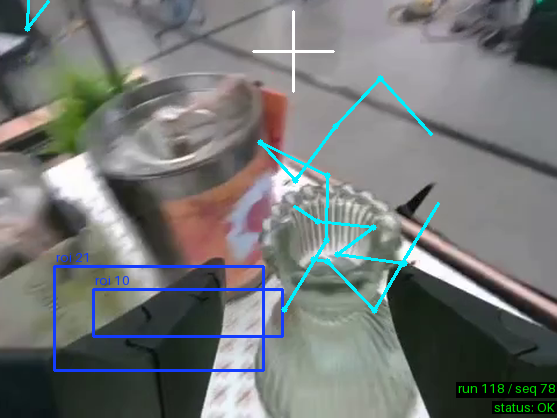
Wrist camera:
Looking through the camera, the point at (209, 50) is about 2.8 metres away.
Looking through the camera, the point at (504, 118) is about 1.9 metres away.
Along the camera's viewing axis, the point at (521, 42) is 2.2 metres out.
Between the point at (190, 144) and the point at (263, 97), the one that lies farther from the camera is the point at (263, 97).
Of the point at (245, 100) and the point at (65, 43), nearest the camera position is the point at (245, 100).
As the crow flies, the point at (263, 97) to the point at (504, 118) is 2.1 metres.
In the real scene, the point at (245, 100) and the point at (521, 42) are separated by 2.6 metres, point to point.
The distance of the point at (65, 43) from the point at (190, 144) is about 3.5 metres.
